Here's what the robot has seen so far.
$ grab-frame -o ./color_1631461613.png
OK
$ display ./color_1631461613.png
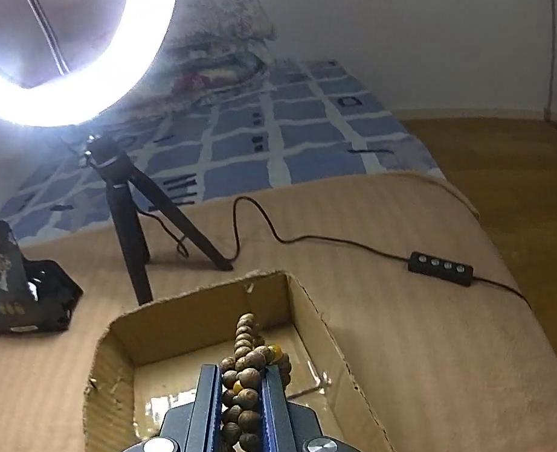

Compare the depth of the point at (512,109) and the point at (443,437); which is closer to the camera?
point at (443,437)
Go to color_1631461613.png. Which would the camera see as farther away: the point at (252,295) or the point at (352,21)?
point at (352,21)
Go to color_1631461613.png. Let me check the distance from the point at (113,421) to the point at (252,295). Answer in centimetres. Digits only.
15.4
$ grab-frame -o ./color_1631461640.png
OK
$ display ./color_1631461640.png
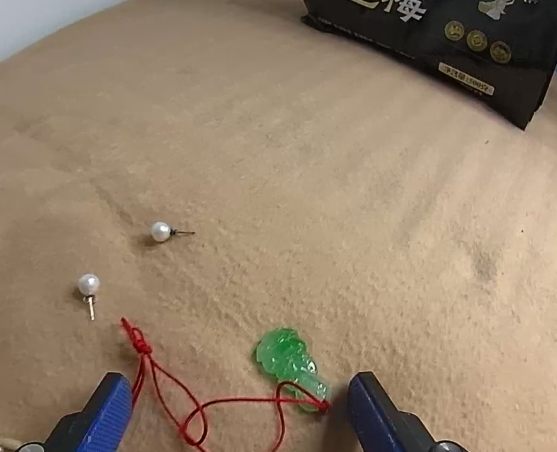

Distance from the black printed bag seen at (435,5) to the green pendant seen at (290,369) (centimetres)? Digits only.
27.9
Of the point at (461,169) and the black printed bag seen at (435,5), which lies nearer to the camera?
point at (461,169)
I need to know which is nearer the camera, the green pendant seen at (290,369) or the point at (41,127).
green pendant seen at (290,369)
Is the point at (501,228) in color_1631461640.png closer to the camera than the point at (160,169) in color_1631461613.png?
yes
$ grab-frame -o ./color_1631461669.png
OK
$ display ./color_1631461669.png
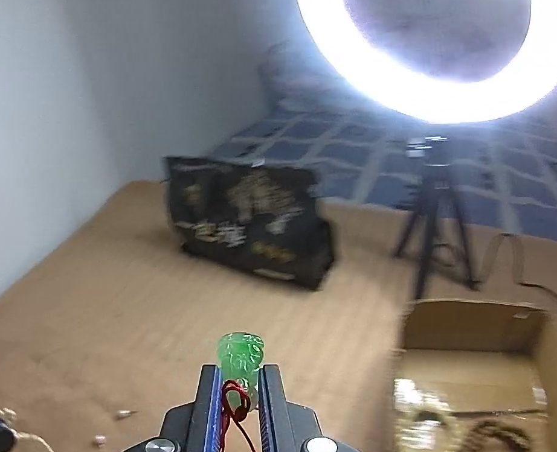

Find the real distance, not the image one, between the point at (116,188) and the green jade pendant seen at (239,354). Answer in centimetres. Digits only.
70.1
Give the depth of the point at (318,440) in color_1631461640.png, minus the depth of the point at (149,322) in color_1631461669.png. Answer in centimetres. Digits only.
-32.2
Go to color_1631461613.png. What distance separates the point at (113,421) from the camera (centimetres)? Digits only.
23.1
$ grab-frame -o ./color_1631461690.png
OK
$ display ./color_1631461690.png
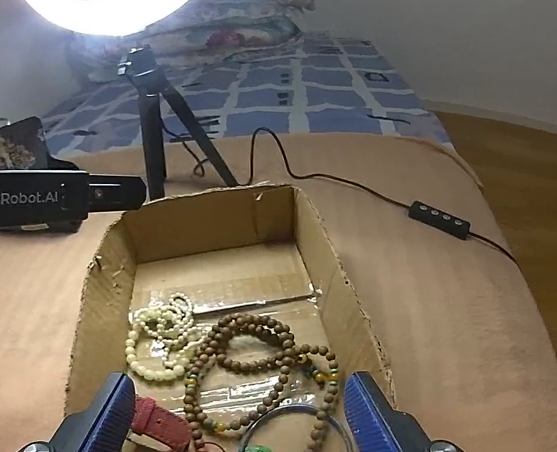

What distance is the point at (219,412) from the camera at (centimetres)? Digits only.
22.1
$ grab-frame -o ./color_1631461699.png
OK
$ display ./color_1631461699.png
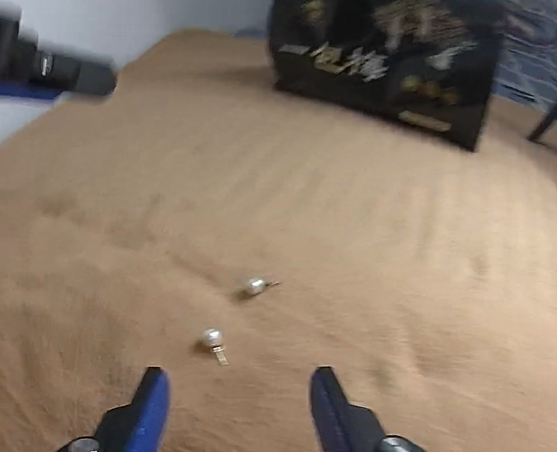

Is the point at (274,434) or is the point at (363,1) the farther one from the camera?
point at (363,1)
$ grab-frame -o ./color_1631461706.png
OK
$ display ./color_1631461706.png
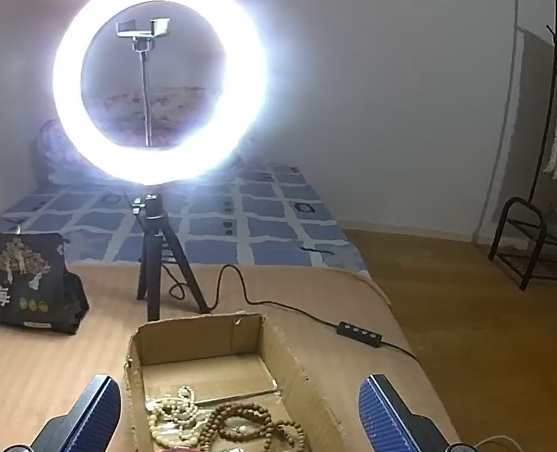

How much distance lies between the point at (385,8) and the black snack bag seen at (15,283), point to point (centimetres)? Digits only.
179.7
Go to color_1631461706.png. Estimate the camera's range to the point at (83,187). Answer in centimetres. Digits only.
113.2
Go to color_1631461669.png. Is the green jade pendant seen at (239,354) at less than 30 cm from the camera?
yes
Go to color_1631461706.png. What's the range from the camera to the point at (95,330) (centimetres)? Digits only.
47.1
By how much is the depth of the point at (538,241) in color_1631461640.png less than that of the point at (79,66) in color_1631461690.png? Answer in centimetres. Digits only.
87.9
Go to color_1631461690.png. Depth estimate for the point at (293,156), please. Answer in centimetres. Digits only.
50.6
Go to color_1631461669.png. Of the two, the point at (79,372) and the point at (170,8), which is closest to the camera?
point at (79,372)
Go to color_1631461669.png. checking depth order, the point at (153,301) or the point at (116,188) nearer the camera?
point at (153,301)
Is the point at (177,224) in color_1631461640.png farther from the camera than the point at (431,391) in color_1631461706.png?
no
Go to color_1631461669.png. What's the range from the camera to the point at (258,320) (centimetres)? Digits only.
41.6
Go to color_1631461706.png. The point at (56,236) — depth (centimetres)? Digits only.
42.5
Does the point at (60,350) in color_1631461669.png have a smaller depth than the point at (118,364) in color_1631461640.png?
no
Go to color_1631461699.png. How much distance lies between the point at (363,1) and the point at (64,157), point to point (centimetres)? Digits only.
32.1
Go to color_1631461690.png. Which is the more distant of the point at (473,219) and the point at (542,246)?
point at (542,246)
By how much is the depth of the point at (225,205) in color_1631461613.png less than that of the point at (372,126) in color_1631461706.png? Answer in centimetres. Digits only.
119.9
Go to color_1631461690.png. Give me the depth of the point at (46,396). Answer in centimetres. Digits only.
23.0
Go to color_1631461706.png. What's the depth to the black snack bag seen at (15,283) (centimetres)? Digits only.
43.2
